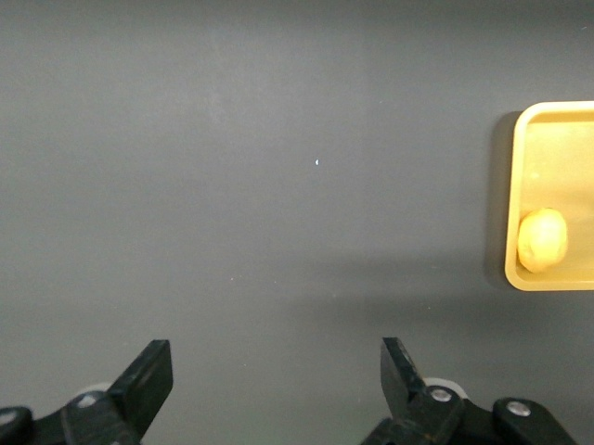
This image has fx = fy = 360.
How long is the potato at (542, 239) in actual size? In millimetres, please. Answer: 86 mm.
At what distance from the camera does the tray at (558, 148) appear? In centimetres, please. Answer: 50.7 cm.
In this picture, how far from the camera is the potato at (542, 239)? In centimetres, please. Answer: 47.9 cm.
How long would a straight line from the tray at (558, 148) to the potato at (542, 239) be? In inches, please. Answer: 5.4 in.
